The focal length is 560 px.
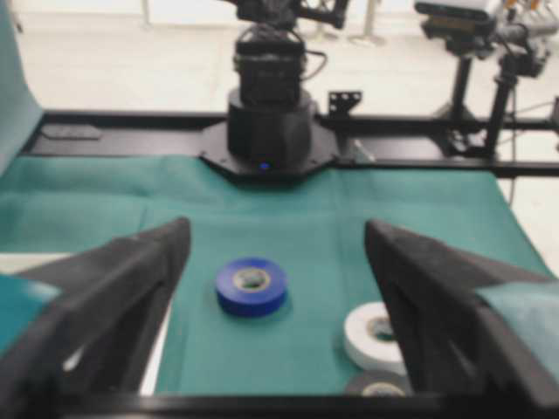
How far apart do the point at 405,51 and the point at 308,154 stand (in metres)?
3.19

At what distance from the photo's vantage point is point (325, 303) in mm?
574

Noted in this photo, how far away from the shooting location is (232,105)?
2.593 feet

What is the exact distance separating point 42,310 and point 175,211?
0.63m

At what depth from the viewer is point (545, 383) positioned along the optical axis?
0.287ft

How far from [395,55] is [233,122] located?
3.12 m

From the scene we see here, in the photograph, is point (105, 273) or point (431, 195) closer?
point (105, 273)

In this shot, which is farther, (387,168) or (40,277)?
(387,168)

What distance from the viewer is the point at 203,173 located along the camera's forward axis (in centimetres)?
78.7

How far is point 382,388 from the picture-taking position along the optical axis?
18.27 inches

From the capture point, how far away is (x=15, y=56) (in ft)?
2.95

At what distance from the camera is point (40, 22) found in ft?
13.90

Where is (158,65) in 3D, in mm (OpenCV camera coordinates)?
(-692, -865, 3421)

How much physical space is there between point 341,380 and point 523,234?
1.120ft

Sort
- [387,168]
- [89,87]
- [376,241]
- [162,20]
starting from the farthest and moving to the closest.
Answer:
[162,20] → [89,87] → [387,168] → [376,241]

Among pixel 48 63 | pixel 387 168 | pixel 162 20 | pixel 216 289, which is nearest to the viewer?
pixel 216 289

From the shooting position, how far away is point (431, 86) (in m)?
3.18

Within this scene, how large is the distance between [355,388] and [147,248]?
1.233 ft

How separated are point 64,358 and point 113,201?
668 mm

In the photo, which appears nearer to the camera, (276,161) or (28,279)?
(28,279)

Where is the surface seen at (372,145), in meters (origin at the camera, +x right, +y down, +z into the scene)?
(0.165, -0.097, 0.903)

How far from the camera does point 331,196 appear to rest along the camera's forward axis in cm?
75.4

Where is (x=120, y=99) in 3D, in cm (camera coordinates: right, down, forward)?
(-78.9, -55.5, 292.6)
